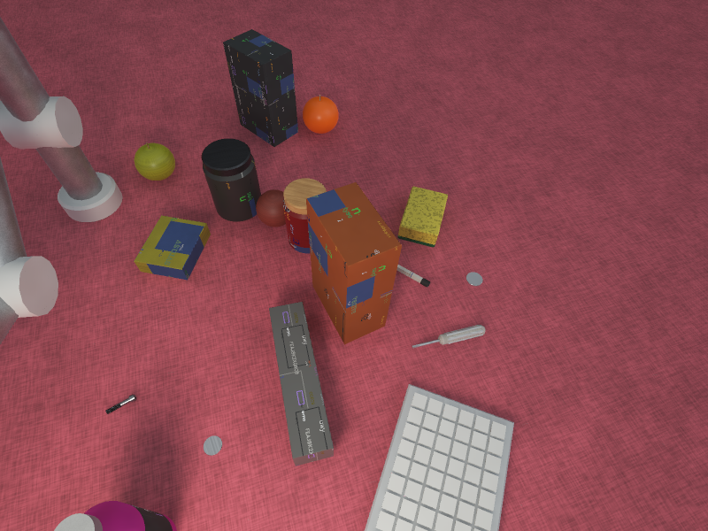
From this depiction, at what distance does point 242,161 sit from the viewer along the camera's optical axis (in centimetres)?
59.8

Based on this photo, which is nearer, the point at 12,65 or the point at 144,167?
the point at 12,65

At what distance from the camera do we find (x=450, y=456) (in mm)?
475

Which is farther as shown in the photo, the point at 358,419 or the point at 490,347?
the point at 490,347

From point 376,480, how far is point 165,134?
2.286ft

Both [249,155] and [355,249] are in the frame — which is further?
[249,155]

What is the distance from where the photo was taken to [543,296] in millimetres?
619

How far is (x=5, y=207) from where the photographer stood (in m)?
0.429

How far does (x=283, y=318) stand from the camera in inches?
21.06

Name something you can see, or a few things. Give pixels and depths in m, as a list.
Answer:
- box [300,385]: 0.486 m
- coin [212,445]: 0.483 m
- ball [271,208]: 0.632 m
- screwdriver [457,335]: 0.562 m

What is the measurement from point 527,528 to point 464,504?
0.244 ft

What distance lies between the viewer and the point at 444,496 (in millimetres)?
449

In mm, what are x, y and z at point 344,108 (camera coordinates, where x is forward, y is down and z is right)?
(865, -321, -19)

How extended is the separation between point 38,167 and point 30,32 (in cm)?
50.2

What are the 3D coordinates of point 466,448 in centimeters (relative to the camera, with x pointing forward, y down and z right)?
(47.8, 20.6, 12.7)

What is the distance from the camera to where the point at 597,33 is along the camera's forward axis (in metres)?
1.091

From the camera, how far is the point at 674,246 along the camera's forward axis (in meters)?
0.684

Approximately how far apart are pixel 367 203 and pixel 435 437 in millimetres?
279
